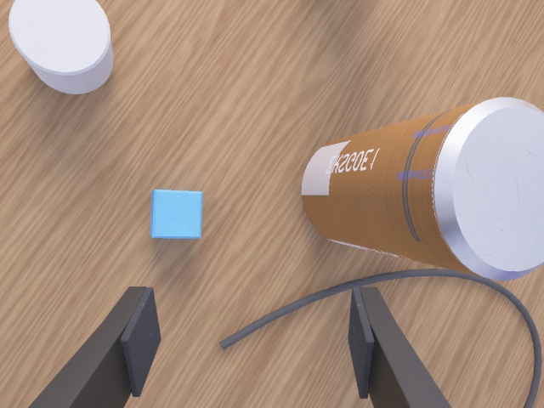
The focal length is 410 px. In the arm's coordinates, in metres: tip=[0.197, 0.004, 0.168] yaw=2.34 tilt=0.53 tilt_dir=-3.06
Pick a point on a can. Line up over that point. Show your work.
Can: pixel (439, 189)
Where the gripper would land: (204, 266)
Offset right in the image ≈ 0.058 m
Offset up in the image ≈ 0.043 m
Image right, in the arm's axes = (cos(yaw), sin(yaw)) = (cos(2.34), sin(2.34)) = (-0.696, 0.718)
Image up, in the arm's axes = (-sin(yaw), cos(yaw)) = (-0.718, -0.696)
Move = offset right × image right + offset up × image up = 0.058 × (-0.696, 0.718) + 0.043 × (-0.718, -0.696) = (-0.071, 0.012) m
Target = tip + move = (0.197, 0.004) + (-0.071, 0.012) = (0.126, 0.016) m
Distance to move = √((-0.071)² + 0.012²) = 0.072 m
Lined up to begin with (within 0.02 m)? 0.072 ≥ 0.02, so no
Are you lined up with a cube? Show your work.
Cube: pixel (176, 214)
Where the gripper would land: (204, 266)
Offset right in the image ≈ -0.017 m
Offset up in the image ≈ 0.031 m
Image right, in the arm's axes = (cos(yaw), sin(yaw)) = (cos(2.34), sin(2.34)) = (-0.696, 0.718)
Image up, in the arm's axes = (-sin(yaw), cos(yaw)) = (-0.718, -0.696)
Move = offset right × image right + offset up × image up = -0.017 × (-0.696, 0.718) + 0.031 × (-0.718, -0.696) = (-0.010, -0.034) m
Target = tip + move = (0.197, 0.004) + (-0.010, -0.034) = (0.187, -0.030) m
Distance to move = √((-0.010)² + (-0.034)²) = 0.035 m
Lined up (within 0.02 m)? 0.035 ≥ 0.02, so no
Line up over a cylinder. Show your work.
Cylinder: pixel (64, 42)
Where the gripper would land: (204, 266)
Offset right in the image ≈ -0.065 m
Offset up in the image ≈ 0.104 m
Image right, in the arm's axes = (cos(yaw), sin(yaw)) = (cos(2.34), sin(2.34)) = (-0.696, 0.718)
Image up, in the arm's axes = (-sin(yaw), cos(yaw)) = (-0.718, -0.696)
Move = offset right × image right + offset up × image up = -0.065 × (-0.696, 0.718) + 0.104 × (-0.718, -0.696) = (-0.029, -0.119) m
Target = tip + move = (0.197, 0.004) + (-0.029, -0.119) = (0.168, -0.115) m
Distance to move = √((-0.029)² + (-0.119)²) = 0.122 m
Lined up to begin with (within 0.02 m)? 0.122 ≥ 0.02, so no
